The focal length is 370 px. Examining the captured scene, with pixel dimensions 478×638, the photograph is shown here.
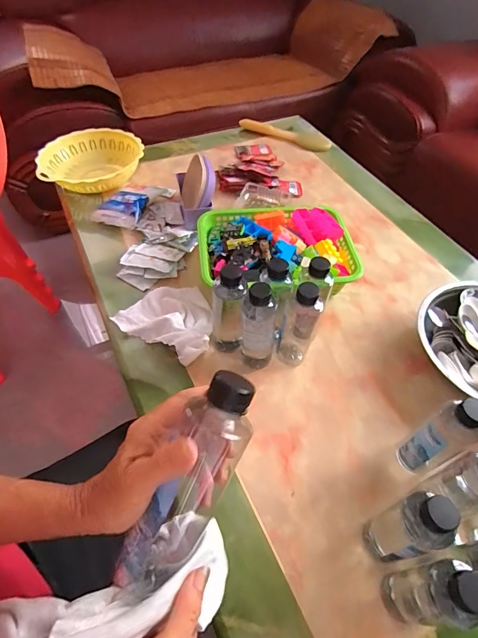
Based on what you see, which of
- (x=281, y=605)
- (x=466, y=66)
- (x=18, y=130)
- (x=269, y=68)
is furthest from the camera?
(x=269, y=68)

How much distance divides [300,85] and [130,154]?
3.122 ft

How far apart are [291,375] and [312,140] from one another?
787 millimetres

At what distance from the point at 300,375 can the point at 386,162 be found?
1134 millimetres

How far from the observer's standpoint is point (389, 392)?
2.041ft

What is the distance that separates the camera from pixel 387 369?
2.135 feet

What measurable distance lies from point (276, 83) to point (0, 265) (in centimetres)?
127.0

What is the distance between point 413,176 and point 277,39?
3.446 feet

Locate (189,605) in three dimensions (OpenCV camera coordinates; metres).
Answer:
(-0.035, 0.201, 0.263)

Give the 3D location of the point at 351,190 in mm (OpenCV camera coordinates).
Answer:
(295, -336, 977)

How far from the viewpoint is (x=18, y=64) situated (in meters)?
1.22

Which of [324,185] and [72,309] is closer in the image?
[324,185]

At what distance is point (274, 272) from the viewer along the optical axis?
55.2 centimetres

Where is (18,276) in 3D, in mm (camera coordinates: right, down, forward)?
(-662, -126, 1133)

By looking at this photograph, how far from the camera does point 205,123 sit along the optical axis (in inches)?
57.25

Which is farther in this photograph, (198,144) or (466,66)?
(466,66)

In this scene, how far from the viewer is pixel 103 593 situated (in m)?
0.28

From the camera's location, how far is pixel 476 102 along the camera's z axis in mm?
1326

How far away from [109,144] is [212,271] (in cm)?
56.6

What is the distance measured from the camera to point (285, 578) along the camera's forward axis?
46.0 centimetres

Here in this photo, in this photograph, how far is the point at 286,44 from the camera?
184.4 centimetres

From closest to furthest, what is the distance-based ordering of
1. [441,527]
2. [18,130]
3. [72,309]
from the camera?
[441,527] → [18,130] → [72,309]

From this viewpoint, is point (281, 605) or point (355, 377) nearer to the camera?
point (281, 605)
